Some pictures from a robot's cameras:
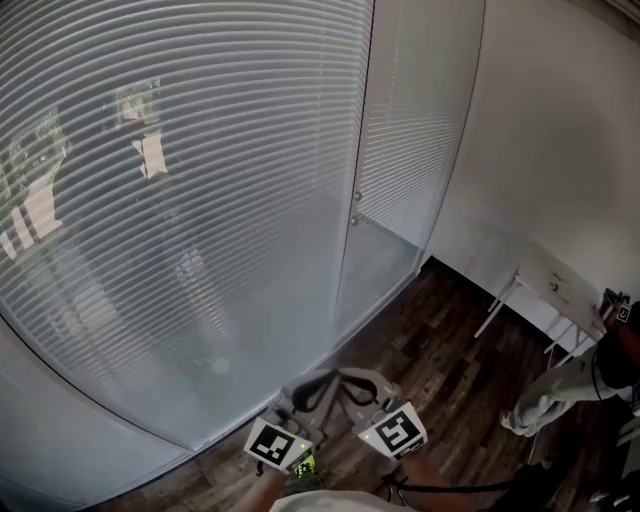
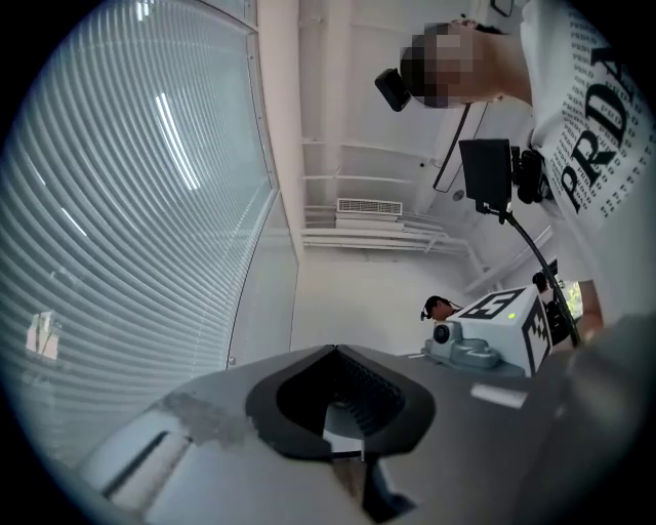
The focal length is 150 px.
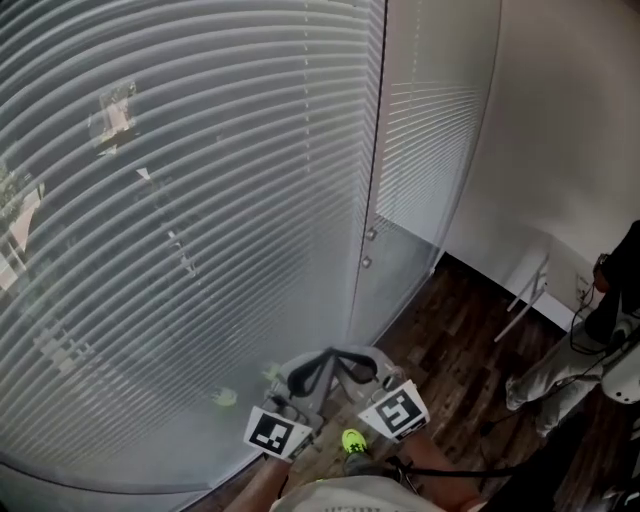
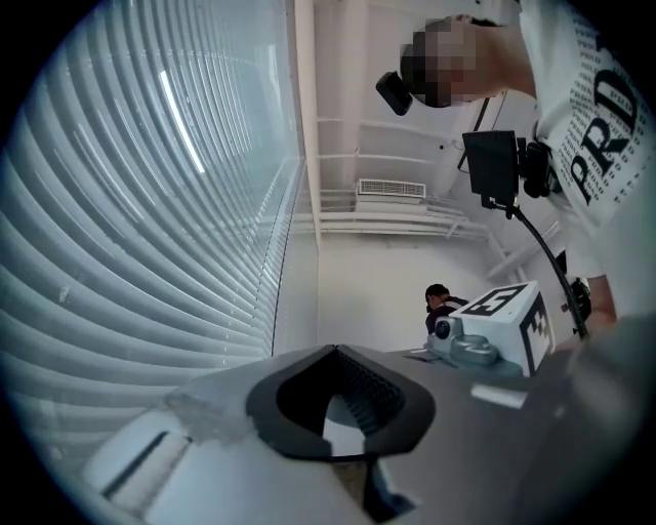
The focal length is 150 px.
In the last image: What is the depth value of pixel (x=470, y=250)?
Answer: 86.4 inches
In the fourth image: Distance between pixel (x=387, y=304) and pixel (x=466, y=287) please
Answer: 53.5 inches
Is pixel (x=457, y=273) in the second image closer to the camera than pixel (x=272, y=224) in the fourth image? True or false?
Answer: false
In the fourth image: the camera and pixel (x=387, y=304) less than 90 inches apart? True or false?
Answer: true
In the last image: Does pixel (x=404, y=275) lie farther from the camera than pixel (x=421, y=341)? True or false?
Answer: true
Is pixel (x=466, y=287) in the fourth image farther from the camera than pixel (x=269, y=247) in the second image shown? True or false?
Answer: true
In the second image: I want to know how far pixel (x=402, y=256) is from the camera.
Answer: 95.4 inches
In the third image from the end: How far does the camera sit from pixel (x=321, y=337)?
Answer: 67.4 inches
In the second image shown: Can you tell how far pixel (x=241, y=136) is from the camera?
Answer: 19.6 inches
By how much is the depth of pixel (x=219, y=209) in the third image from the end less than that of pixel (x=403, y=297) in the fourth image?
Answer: 52.0 inches
